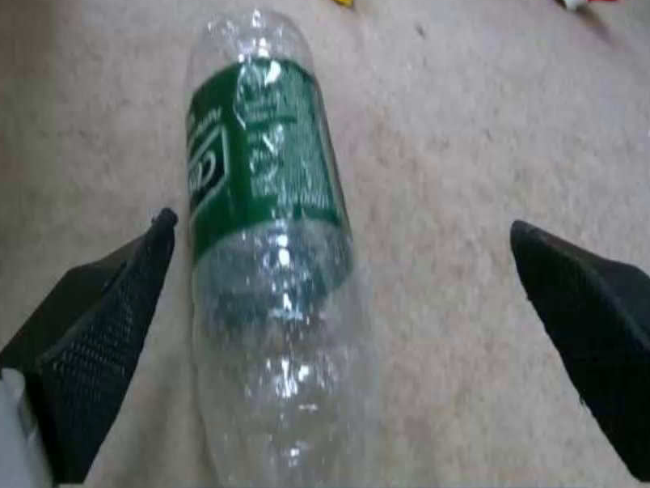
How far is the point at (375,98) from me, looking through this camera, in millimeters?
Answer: 261 mm
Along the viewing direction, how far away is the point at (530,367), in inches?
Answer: 8.1 in
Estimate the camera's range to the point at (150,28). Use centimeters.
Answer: 21.5 cm
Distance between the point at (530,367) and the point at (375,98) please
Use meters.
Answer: 0.151 m
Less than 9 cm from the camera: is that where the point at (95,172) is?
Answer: no
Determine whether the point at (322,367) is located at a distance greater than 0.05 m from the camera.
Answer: yes
